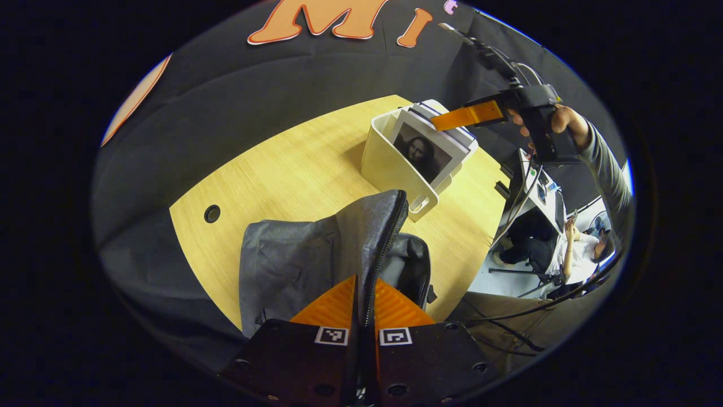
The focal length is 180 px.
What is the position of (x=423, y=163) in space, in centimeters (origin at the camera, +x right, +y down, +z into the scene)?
(13.8, -11.0, 36.9)

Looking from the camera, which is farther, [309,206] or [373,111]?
[373,111]

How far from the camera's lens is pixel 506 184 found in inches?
25.48

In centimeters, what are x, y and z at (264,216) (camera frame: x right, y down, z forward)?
(-23.9, 2.3, 40.1)

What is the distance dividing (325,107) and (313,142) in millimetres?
179

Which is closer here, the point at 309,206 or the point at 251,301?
the point at 251,301

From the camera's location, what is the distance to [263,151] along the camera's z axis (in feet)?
1.584

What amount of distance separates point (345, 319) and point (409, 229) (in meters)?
0.398

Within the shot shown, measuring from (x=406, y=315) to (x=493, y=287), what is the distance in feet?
5.408

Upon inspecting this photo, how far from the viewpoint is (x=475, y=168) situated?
0.637 meters

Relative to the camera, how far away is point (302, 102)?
17.98 inches

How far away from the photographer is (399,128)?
0.352 metres

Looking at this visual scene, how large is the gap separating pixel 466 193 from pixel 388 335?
24.56 inches

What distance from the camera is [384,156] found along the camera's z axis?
15.03 inches

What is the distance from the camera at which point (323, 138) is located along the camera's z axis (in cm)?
54.8

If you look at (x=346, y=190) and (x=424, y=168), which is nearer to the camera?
(x=424, y=168)

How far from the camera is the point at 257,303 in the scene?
0.898ft

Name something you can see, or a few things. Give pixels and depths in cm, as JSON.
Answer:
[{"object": "table", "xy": [270, 175], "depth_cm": 45.4}]
